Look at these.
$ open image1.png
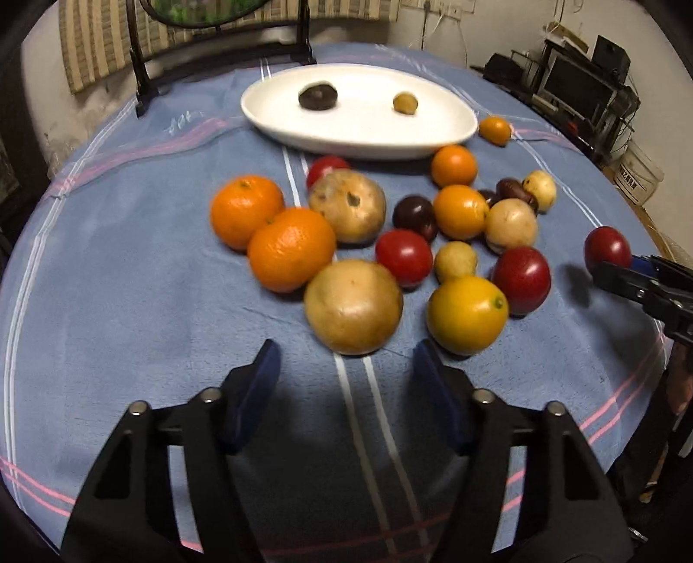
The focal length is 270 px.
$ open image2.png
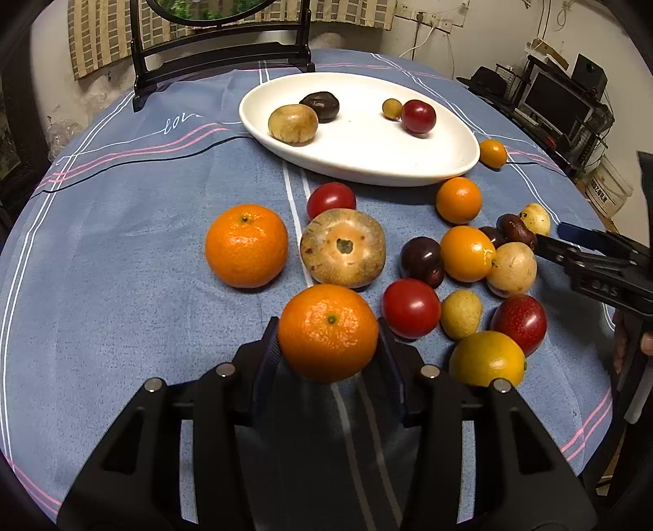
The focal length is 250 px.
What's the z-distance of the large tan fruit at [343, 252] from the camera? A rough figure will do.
12 cm

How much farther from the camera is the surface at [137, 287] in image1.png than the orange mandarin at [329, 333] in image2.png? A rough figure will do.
4 cm

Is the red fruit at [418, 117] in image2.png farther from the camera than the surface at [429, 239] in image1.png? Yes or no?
yes

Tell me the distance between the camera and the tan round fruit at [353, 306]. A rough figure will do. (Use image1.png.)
11 cm

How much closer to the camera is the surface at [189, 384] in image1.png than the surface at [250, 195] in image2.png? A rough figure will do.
7 cm

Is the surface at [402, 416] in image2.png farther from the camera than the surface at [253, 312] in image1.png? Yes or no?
no

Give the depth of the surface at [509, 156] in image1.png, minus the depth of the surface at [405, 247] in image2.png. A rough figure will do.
11 cm

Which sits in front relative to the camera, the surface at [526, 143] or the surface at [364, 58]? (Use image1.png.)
the surface at [526, 143]

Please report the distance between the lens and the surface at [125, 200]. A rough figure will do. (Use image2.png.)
16 cm

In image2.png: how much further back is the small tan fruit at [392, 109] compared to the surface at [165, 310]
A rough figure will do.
14 cm

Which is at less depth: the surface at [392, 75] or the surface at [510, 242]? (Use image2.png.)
the surface at [510, 242]

